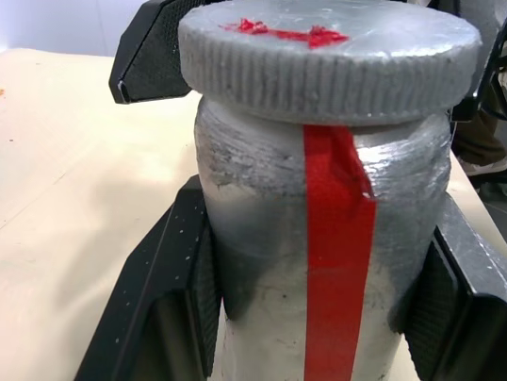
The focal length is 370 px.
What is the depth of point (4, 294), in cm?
23.2
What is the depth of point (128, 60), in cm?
9.2
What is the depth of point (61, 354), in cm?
19.9
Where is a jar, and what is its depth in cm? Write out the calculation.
Pixel: (315, 239)
Edge pixels: (204, 188), (445, 188)
Apparent size = 445 − 204 = 241 px
True size ≈ 4.1 cm
Depth = focal length × true size / apparent size = 370 × 4.1 / 241 = 6.3 cm
